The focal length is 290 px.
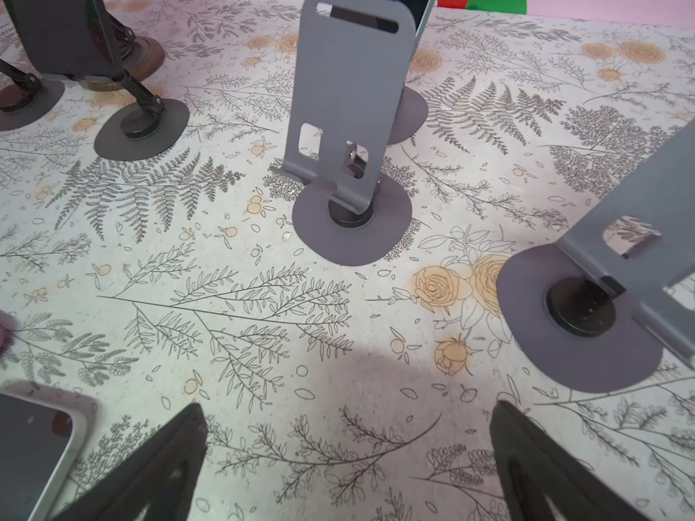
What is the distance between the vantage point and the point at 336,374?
0.16 m

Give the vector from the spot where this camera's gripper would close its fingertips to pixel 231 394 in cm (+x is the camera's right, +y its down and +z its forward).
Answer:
(-6.2, 2.0, 6.6)

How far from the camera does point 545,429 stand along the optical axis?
0.482ft

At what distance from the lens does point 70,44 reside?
20.4 cm

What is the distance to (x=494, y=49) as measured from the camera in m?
0.30

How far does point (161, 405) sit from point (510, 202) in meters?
0.25

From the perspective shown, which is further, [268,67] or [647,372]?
[268,67]

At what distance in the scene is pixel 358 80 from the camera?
0.13m

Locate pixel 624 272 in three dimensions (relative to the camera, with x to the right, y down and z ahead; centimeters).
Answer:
(11.3, 0.4, 11.9)

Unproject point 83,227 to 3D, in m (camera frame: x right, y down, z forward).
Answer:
(-0.200, -0.024, 0.221)

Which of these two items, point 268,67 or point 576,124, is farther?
point 268,67

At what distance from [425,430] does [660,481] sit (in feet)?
0.34

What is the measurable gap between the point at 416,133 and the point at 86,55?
25.2 centimetres

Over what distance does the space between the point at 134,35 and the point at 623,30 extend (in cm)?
54.1

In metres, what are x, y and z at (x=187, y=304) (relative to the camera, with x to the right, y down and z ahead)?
(-0.102, 0.026, 0.187)

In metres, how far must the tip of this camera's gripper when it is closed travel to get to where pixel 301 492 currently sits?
0.07

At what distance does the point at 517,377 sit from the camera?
15.8 cm

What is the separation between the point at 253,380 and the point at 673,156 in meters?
0.21

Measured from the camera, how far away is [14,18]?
0.20m

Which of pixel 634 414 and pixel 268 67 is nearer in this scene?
pixel 634 414

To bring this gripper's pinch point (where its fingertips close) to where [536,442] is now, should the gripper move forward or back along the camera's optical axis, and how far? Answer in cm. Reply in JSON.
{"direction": "back", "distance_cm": 2.1}

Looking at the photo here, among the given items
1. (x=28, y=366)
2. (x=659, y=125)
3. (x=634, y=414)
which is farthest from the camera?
(x=659, y=125)

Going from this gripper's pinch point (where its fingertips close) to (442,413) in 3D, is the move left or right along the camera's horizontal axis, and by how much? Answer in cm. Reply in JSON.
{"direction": "right", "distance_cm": 5.0}

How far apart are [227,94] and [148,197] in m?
0.13

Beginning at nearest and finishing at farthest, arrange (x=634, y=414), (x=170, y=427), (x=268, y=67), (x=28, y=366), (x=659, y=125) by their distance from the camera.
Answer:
1. (x=170, y=427)
2. (x=634, y=414)
3. (x=28, y=366)
4. (x=659, y=125)
5. (x=268, y=67)

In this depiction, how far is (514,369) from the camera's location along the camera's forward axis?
0.525 ft

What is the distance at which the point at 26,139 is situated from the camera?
0.27m
